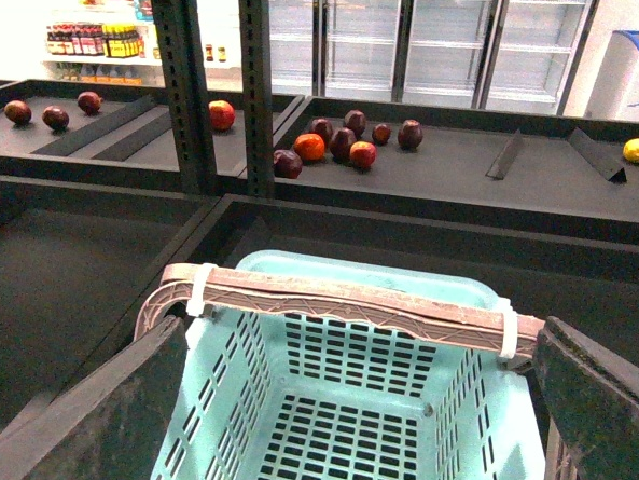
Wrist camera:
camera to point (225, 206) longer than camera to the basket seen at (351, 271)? yes
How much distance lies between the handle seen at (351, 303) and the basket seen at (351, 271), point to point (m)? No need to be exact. Best guess: 0.22 m.
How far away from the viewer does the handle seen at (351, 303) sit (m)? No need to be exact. The depth is 0.27 m.
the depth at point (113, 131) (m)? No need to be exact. 1.51 m.
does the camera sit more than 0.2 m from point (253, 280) yes
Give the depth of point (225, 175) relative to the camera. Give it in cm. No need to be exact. It's roughly 97 cm from the lens.
